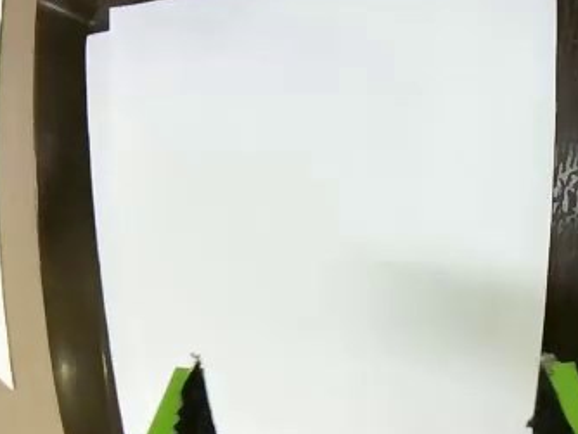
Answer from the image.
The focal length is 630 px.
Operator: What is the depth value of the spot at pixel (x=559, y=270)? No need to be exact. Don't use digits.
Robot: Nineteen centimetres.
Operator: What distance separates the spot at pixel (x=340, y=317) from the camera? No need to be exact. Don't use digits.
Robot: Twenty-four centimetres.
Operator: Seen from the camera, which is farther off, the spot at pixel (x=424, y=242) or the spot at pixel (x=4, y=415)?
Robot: The spot at pixel (x=4, y=415).
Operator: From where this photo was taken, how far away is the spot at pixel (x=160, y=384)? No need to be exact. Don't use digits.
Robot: Thirty-two centimetres.
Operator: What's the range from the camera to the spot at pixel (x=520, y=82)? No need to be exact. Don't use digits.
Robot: Nineteen centimetres.
